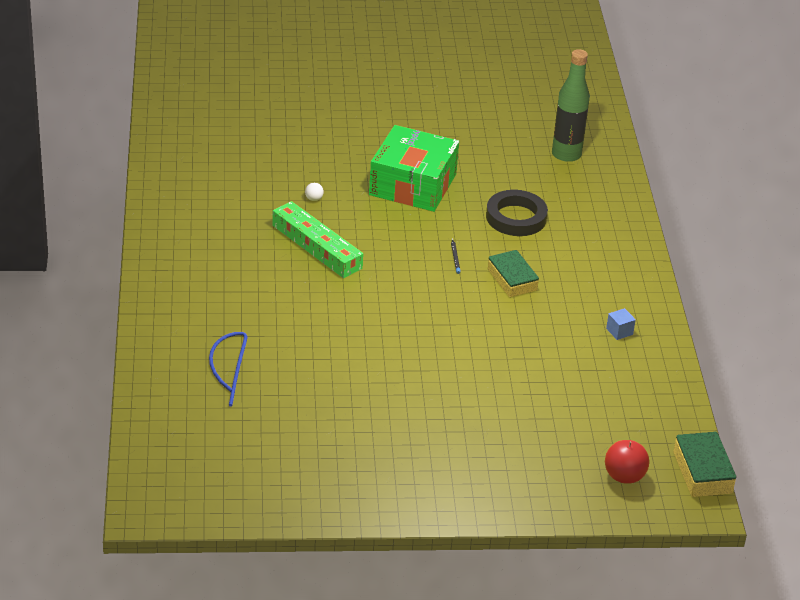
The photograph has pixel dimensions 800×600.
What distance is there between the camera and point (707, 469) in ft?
10.535

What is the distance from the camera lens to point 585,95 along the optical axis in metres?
3.841

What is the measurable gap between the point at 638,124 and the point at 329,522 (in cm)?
244.2

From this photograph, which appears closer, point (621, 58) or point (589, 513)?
point (589, 513)

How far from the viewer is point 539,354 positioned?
346.8 cm

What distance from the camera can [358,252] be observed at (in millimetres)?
3603

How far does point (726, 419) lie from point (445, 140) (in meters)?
1.045

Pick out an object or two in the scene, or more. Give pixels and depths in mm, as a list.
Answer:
- bottle (572, 111): 3850 mm
- block (620, 324): 3490 mm

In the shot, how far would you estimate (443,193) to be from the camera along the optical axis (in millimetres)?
3805

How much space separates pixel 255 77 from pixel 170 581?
1.039 metres

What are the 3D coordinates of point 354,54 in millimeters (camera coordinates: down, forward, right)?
(-516, 4184, -96)

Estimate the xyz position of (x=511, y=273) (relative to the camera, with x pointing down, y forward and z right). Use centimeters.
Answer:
(-4.8, 359.1, 20.1)

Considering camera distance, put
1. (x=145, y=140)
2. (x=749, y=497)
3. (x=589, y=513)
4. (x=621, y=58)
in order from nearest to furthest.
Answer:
1. (x=589, y=513)
2. (x=145, y=140)
3. (x=749, y=497)
4. (x=621, y=58)

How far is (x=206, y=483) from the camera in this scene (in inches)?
125.13

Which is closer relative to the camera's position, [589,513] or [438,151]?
[589,513]

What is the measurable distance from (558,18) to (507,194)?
0.706 meters

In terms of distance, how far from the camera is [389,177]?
147.98 inches

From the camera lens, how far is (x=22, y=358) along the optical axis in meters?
4.445
